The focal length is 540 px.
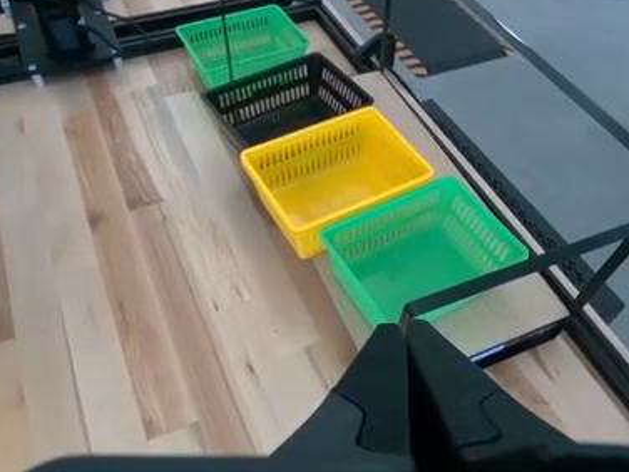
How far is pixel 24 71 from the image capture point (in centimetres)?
75.1

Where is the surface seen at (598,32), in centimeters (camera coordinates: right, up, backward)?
(134.9, 96.6, -252.5)

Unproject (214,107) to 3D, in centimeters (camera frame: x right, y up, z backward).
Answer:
(-11.9, 15.4, -66.8)

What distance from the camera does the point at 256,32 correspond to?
0.82 m

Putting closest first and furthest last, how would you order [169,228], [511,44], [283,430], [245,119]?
[283,430]
[169,228]
[245,119]
[511,44]

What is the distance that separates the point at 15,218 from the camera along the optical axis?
612 millimetres

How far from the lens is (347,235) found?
1.621 feet

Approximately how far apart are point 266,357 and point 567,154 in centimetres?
179.7

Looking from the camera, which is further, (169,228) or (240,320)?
(169,228)

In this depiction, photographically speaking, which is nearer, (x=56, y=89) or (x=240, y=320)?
(x=240, y=320)

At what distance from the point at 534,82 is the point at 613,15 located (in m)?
0.81

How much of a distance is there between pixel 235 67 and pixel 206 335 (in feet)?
1.40

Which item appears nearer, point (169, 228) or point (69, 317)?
point (69, 317)

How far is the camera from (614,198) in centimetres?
182.1

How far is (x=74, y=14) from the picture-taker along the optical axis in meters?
0.74

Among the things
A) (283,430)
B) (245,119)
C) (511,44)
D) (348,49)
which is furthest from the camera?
(511,44)

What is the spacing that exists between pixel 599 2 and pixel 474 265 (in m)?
2.81

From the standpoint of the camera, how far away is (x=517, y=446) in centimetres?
5.8

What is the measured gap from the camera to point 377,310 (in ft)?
1.40

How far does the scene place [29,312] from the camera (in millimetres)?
537

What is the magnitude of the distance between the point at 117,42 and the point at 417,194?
0.51 metres

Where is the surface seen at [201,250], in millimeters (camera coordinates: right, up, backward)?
(-120, -16, -589)

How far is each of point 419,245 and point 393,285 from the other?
0.174ft
